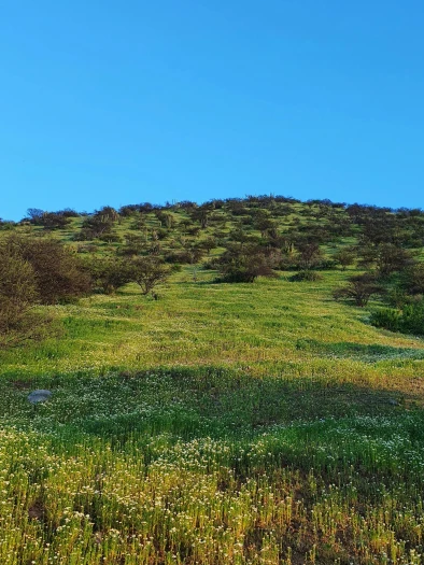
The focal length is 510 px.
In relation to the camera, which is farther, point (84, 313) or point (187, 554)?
point (84, 313)

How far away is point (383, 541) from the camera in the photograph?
6.91 metres

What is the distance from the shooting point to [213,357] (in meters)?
20.1

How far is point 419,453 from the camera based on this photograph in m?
9.95

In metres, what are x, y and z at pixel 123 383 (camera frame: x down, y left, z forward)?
(3.00, 2.63, 15.68)

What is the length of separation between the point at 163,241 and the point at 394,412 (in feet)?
166

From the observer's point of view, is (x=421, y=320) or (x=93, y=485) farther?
(x=421, y=320)

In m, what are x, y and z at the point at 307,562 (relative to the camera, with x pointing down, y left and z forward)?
(3.45, -1.18, 6.50)

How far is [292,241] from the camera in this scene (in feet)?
200

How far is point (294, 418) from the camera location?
495 inches

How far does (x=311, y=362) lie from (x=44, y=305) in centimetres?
1993

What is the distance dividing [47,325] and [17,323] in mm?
2319

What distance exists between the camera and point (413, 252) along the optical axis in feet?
172

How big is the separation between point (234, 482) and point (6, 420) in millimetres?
5785

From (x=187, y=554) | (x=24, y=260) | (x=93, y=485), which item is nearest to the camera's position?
(x=187, y=554)

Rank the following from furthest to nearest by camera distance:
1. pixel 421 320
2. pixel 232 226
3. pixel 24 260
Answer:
pixel 232 226 → pixel 421 320 → pixel 24 260

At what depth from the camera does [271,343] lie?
23.1m

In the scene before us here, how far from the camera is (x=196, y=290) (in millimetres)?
39028

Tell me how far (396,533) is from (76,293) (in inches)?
1216

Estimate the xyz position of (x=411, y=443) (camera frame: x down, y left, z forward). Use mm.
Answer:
(3303, -4096, 10535)

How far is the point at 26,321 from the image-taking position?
2184 cm

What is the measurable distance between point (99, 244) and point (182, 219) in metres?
22.1

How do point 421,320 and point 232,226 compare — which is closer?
point 421,320
